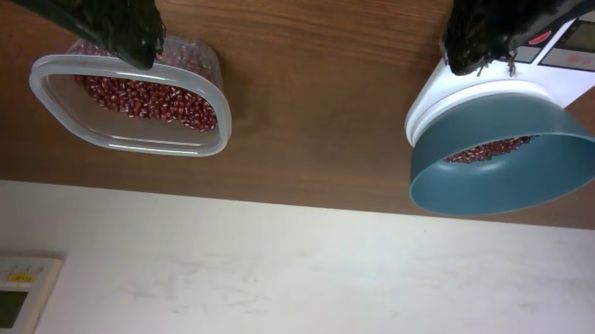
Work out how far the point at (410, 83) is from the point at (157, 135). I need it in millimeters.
Roughly 281 millimetres.

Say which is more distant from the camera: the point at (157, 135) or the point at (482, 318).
The point at (482, 318).

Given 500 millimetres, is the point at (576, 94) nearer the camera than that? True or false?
True.

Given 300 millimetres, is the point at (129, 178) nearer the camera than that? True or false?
False.

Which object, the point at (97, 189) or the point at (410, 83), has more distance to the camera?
The point at (97, 189).

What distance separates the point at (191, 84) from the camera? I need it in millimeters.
Roughly 240 millimetres.

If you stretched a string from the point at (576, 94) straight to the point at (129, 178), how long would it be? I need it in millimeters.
Roughly 651 millimetres.

